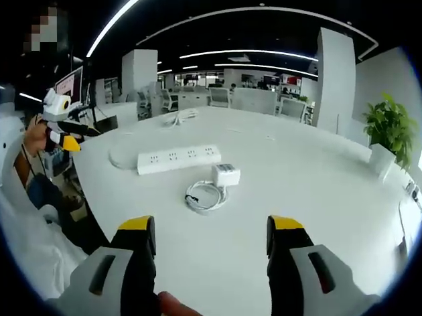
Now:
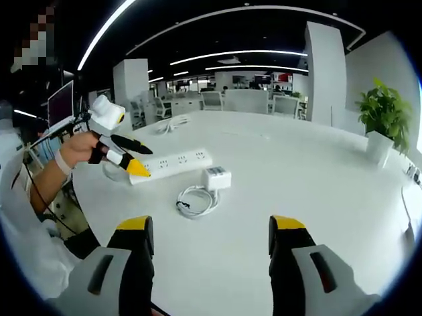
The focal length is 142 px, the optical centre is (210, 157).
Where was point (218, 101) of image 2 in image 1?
[225, 98]
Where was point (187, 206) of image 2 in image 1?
[196, 200]
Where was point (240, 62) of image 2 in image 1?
[249, 61]
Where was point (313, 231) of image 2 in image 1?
[313, 234]
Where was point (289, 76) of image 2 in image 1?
[297, 79]
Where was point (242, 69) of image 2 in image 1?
[251, 68]
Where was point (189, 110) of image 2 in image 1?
[196, 105]
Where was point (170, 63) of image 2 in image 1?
[180, 57]
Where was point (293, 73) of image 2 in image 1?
[302, 77]
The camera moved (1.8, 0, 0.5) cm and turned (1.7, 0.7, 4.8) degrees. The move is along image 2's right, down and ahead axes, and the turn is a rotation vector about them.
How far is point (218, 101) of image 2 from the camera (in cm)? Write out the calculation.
Match in image 1: (225, 98)
Lens distortion: too large to triangulate
Estimated depth ≈ 254.2 cm
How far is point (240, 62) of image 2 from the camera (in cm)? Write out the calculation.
Match in image 1: (249, 61)
Lens distortion: too large to triangulate
Estimated depth ≈ 456.5 cm
